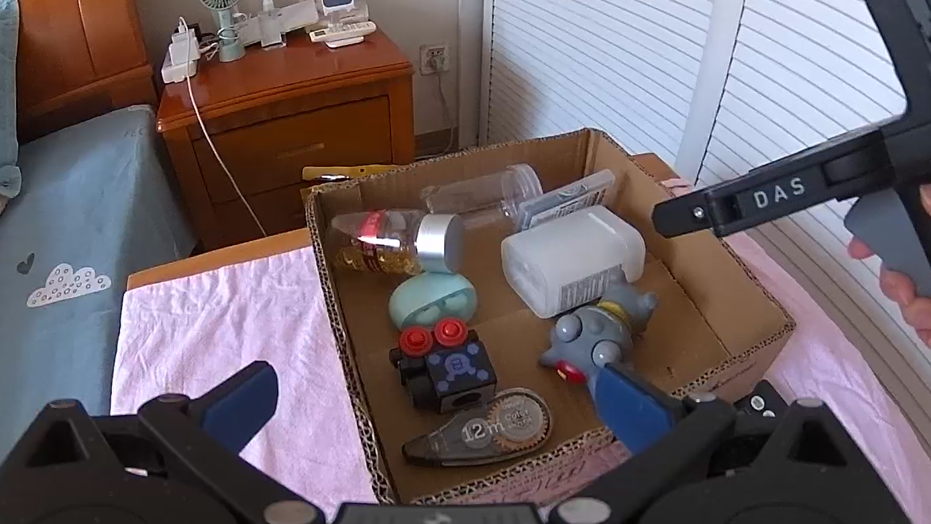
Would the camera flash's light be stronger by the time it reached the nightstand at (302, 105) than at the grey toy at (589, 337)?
no
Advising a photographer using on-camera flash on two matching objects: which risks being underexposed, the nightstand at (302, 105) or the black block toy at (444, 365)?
the nightstand
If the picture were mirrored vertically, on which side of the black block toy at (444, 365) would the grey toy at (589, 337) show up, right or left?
right
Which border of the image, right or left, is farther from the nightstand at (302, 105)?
right
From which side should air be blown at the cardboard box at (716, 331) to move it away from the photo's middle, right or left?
left
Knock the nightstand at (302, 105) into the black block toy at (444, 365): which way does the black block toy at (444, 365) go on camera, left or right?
right
